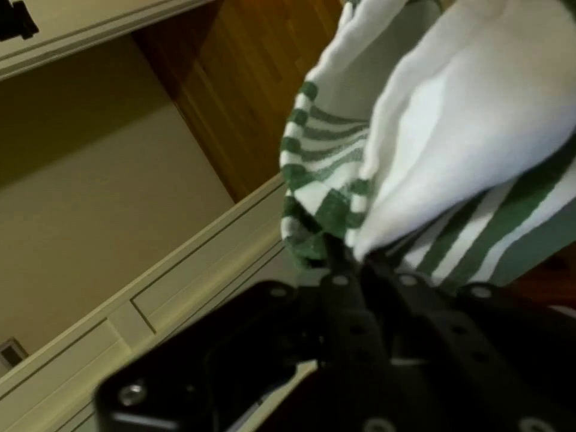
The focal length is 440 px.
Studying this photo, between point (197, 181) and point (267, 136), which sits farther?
point (197, 181)

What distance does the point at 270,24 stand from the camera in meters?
1.89

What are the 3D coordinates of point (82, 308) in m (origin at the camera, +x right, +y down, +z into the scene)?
(-1.054, 0.475, 2.206)

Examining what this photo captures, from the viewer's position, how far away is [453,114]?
5.44 inches

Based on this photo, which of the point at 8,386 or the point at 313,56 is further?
the point at 313,56

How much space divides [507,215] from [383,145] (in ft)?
0.17

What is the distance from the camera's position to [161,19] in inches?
71.73

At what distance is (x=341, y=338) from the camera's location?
0.312ft

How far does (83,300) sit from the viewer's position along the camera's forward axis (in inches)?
87.18

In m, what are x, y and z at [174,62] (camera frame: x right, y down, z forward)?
(-0.643, -0.871, 2.462)

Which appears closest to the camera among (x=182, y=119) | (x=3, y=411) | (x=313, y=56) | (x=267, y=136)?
(x=3, y=411)

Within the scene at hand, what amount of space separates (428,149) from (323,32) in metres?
1.75

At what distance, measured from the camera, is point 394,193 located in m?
0.15

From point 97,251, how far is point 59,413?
3.498ft

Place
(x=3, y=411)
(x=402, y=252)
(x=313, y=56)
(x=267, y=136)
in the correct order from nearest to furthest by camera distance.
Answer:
(x=402, y=252) → (x=3, y=411) → (x=313, y=56) → (x=267, y=136)

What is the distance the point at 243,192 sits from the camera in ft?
9.02

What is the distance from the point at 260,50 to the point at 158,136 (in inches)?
35.46

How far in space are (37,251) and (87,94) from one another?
882mm

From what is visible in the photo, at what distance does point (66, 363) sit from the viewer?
1.39m

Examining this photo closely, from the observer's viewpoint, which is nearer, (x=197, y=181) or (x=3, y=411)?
(x=3, y=411)

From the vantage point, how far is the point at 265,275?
1.82 m

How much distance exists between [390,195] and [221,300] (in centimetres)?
160.2

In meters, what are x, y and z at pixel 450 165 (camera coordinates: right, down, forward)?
(0.050, -0.016, 0.139)
